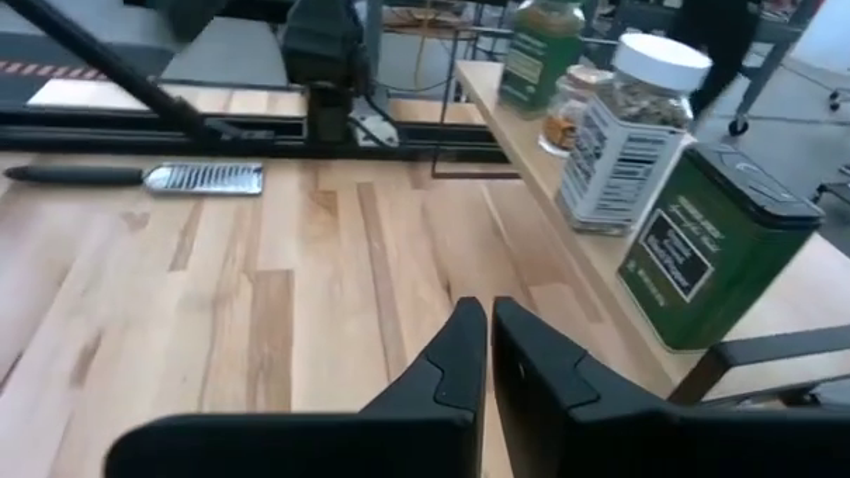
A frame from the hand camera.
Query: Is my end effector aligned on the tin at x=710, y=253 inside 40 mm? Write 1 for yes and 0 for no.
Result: 0
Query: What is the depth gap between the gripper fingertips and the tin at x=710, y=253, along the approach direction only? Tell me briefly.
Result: The tin at x=710, y=253: 84 mm.
